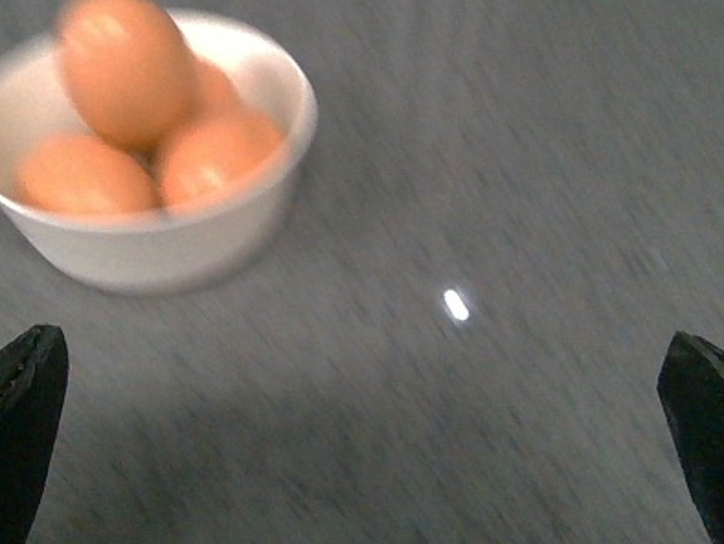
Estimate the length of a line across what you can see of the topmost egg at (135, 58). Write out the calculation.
True span ≈ 4.0 cm
Opposite edges: (70, 95), (181, 33)
Apparent span = sqrt((181 - 70)^2 + (95 - 33)^2) = 127 px
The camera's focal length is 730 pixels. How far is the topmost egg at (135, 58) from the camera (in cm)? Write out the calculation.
Depth = focal length * true span / apparent span = 730 * 4.0 / 127 = 23.0 cm
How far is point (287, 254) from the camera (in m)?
0.265
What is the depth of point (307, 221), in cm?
27.8
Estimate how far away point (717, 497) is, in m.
0.088
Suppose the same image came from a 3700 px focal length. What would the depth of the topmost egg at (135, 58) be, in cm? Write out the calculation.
Depth = focal length * true span / apparent span = 3700 * 4.0 / 127 = 116.5 cm
